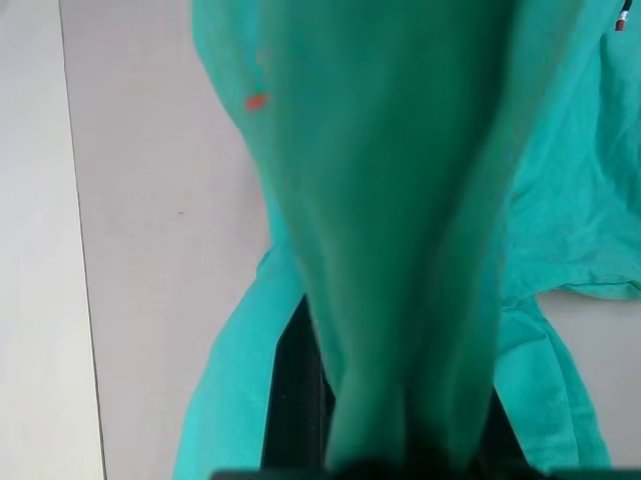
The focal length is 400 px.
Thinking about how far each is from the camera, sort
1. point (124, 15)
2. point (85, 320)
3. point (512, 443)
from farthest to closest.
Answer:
point (124, 15), point (85, 320), point (512, 443)

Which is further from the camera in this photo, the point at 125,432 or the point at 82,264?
the point at 82,264

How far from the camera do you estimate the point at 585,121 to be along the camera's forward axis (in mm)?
181

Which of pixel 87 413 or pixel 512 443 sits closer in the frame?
pixel 512 443

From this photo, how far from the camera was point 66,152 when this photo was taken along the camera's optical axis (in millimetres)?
330

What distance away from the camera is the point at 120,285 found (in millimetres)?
263

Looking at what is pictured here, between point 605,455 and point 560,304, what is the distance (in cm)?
6.3

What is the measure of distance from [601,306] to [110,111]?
0.368 metres

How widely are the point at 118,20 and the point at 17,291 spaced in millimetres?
271

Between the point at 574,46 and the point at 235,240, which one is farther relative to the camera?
the point at 235,240

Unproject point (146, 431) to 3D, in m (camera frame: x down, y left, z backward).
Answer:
(0.107, 0.095, -0.220)

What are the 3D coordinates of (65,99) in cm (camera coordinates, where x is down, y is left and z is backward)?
(-12.6, 22.7, -35.8)

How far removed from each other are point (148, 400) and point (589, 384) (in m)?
0.223

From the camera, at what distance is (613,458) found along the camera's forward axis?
15.8 centimetres

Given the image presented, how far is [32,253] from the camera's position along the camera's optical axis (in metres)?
0.296

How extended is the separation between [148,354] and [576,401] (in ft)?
0.728

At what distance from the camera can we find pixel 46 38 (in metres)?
0.408

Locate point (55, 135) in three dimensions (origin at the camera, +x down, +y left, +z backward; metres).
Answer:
(-0.090, 0.226, -0.343)

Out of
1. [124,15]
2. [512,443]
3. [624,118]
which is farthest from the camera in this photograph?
[124,15]

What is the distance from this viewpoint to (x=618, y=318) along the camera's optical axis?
17.8 cm

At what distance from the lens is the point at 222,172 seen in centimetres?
27.5

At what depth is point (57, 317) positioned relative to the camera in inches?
10.51

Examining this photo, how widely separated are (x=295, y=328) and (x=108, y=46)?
1.318ft
